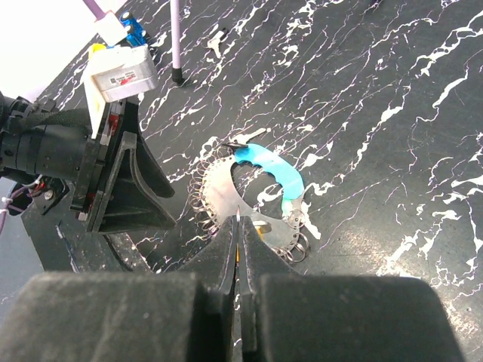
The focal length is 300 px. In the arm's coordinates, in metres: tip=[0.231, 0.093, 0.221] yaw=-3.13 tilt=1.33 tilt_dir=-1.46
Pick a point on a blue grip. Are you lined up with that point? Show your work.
Blue grip: pixel (257, 154)
Spot straight below the gripper: (312, 279)
Error right in the image ≈ -0.057 m
Error up in the image ≈ 0.165 m
Image right, in the arm's axes = (cos(yaw), sin(yaw)) = (cos(-3.13), sin(-3.13)) = (-1.000, -0.012)
Image up, in the arm's axes = (-sin(yaw), cos(yaw)) = (0.012, -1.000)
Move = error right × image right + error up × image up = -0.057 × (-1.000, -0.012) + 0.165 × (0.012, -1.000) = (0.059, -0.164) m
New position = tip + move = (0.231, 0.093) + (0.059, -0.164) = (0.290, -0.071) m
Length of the move = √(0.059² + (-0.164)²) = 0.174 m
Lined up (within 0.02 m)? 0.174 ≥ 0.02, so no
